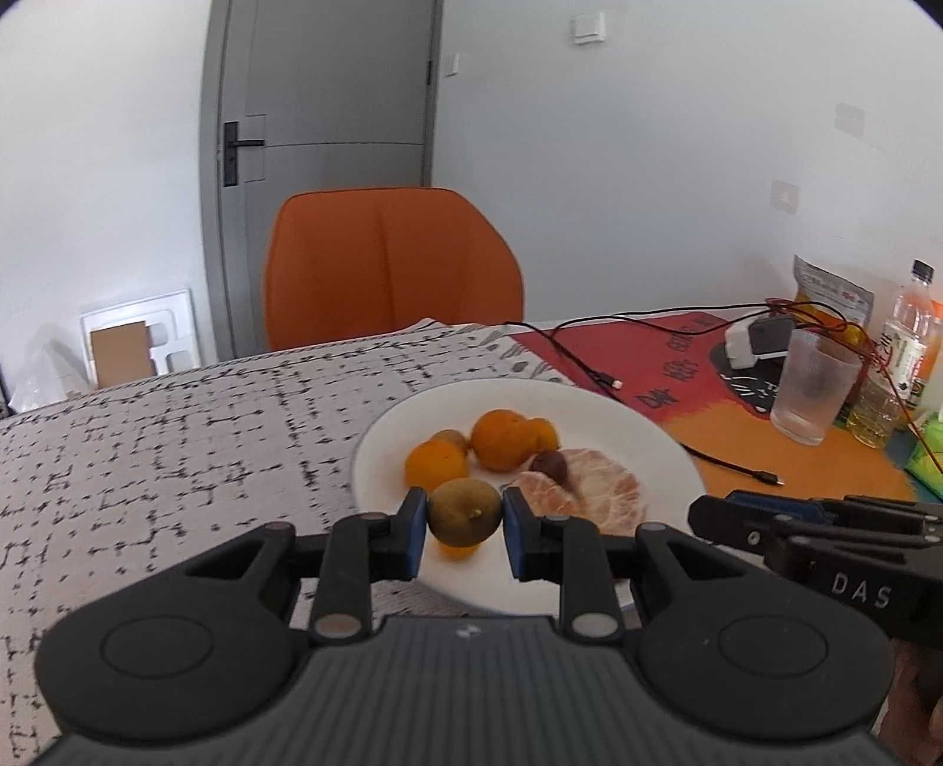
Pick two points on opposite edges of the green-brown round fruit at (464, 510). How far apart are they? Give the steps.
Actual span ≈ 2.3 cm
Edges: (463, 478), (466, 549)
Span in pixels = √((466 - 463)² + (549 - 478)²) = 71 px
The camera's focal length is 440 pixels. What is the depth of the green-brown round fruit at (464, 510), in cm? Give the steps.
Distance = focal length · actual span / span in pixels = 440 · 2.3 / 71 = 14.3 cm
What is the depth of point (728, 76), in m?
0.546
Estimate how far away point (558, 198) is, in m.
1.058
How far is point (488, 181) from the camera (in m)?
1.297
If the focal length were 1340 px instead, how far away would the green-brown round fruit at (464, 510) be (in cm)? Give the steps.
Distance = focal length · actual span / span in pixels = 1340 · 2.3 / 71 = 43.4 cm
